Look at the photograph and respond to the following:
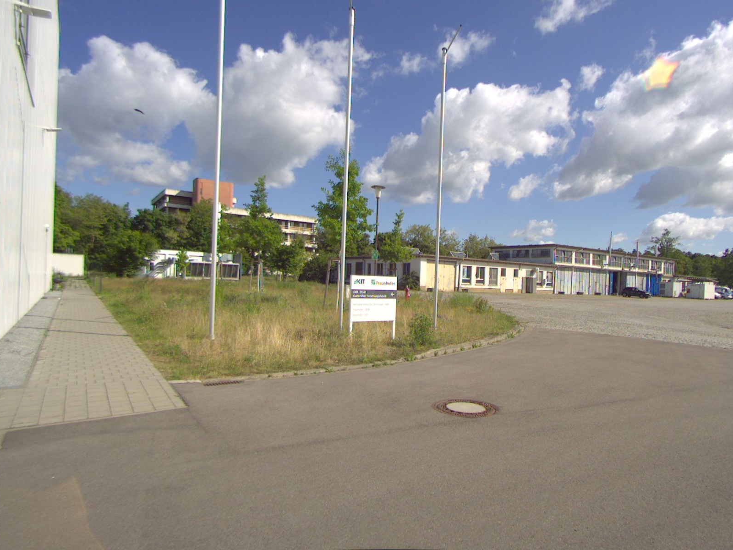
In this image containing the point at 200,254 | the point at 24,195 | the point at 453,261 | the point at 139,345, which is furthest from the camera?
the point at 200,254

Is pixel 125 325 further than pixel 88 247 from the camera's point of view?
No

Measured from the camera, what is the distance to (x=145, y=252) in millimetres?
50757

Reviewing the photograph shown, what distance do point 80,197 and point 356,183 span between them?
7824 cm

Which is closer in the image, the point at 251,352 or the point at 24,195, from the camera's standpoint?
the point at 251,352

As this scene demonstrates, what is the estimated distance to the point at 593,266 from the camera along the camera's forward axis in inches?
2915

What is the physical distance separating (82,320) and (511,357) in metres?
10.6

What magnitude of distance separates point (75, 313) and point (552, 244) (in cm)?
6560

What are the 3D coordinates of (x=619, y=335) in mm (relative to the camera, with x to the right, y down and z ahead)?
(7414, 1700, 12791)

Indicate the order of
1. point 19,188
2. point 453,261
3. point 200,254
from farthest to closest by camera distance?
point 200,254 > point 453,261 > point 19,188

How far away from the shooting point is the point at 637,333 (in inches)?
515

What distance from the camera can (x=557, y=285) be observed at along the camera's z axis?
226 feet

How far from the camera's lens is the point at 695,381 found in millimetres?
6637

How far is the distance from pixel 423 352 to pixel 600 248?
7658 cm

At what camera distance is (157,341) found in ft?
28.9

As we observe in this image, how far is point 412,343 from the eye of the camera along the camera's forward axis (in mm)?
9579

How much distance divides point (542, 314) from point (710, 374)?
14.0 metres

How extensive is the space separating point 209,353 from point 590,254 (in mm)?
76712

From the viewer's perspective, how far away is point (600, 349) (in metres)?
10.1

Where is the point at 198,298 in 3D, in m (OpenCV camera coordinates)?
(-5.50, 0.73, 15.20)

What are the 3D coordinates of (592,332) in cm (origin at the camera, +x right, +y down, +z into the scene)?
(696, 169, 1348)

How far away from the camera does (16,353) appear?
7248 millimetres

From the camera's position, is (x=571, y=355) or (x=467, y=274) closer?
(x=571, y=355)
